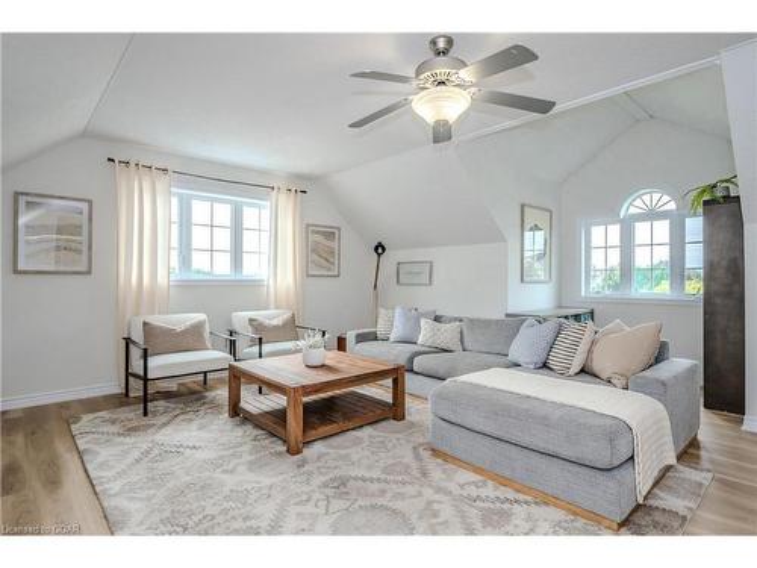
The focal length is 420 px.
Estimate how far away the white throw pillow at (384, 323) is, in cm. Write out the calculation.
Edge pixels: (386, 308), (382, 340)
Actual size ≈ 37.5 cm
Size in pixels = sqrt((386 - 382)^2 + (340 - 308)^2) = 32 px
Distance = focal length * actual size / size in pixels = 420 * 37.5 / 32 = 492.2 cm
